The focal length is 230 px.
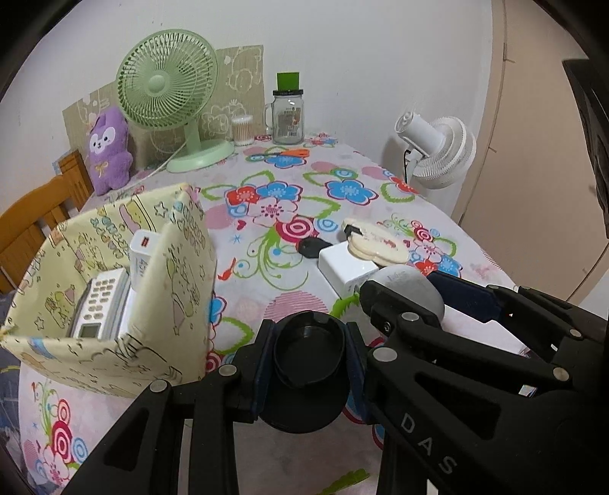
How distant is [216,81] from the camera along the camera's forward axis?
0.30 meters

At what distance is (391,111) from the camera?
0.67 m

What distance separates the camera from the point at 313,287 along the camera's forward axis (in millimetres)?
223

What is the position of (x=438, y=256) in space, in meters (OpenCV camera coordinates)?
(0.158, -0.011, 0.249)

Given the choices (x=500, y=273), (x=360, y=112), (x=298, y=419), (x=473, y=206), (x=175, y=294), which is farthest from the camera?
(x=473, y=206)

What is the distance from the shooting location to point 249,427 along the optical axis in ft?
0.44

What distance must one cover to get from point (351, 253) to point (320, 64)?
63.4 centimetres

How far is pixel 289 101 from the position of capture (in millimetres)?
439

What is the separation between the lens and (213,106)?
0.49m

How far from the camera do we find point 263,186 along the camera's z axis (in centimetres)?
36.1

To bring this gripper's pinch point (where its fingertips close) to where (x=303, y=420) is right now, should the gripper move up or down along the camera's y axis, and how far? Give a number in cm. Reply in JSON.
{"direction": "down", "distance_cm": 3.3}

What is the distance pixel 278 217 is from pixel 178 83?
1.038 ft

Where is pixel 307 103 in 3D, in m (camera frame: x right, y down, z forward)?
(0.004, -0.484, 0.574)

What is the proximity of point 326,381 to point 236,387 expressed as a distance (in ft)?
0.14

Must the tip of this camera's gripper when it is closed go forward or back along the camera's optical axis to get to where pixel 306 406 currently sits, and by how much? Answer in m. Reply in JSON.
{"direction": "back", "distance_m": 0.039}

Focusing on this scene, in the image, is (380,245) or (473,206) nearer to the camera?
(380,245)

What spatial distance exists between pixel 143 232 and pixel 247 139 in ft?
1.53

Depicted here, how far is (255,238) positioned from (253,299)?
0.286ft

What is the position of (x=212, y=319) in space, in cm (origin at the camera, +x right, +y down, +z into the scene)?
(-8.5, 4.8, 19.6)

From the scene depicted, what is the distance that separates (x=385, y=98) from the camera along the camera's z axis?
623 mm

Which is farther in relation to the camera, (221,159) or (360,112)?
(360,112)

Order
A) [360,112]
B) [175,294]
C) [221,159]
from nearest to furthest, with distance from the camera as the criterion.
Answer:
[175,294] < [221,159] < [360,112]

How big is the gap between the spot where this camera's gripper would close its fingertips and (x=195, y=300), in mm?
87

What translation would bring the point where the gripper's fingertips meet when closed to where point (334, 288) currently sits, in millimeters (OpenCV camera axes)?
(26, -14, 87)

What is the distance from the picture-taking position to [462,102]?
0.69 meters

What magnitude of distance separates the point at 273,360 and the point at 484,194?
1319 mm
